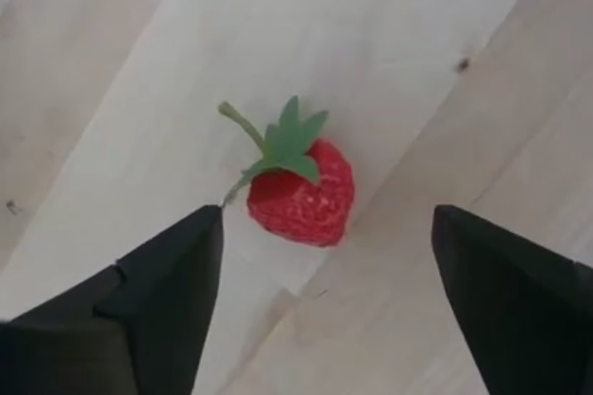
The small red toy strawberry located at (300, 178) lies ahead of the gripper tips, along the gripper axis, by 0.025 meters.
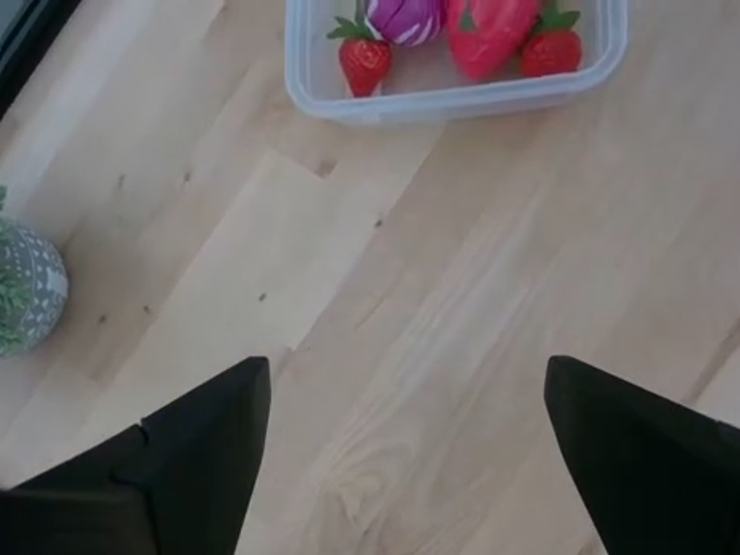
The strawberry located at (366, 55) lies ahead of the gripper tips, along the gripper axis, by 0.234 meters.
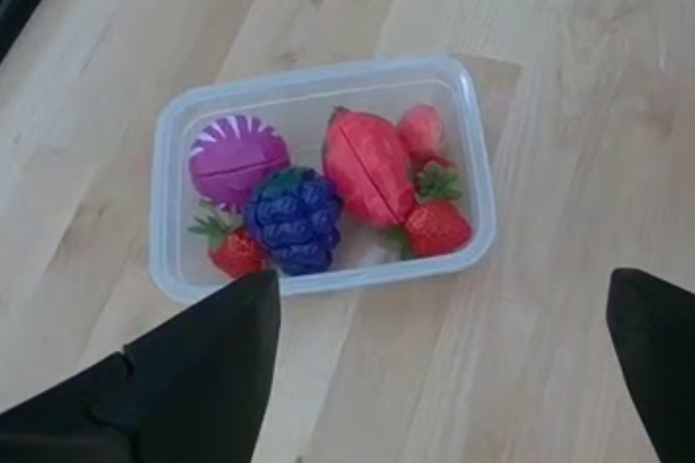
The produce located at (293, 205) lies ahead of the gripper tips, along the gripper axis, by 0.197 meters.
